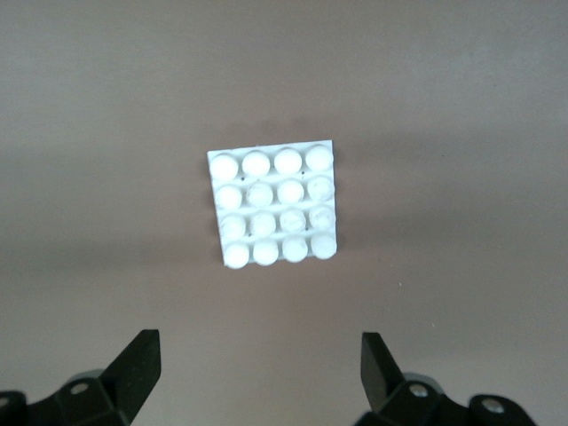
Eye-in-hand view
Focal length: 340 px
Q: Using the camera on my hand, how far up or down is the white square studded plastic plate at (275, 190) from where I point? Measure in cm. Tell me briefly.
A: Shift 6 centimetres up to line up.
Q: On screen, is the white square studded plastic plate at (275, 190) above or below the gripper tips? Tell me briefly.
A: The white square studded plastic plate at (275, 190) appears above the gripper tips in the picture.
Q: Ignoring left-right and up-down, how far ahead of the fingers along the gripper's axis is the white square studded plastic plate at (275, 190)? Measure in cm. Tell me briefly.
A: About 21 centimetres, forward only.
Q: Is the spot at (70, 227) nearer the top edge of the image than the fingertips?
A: Yes.
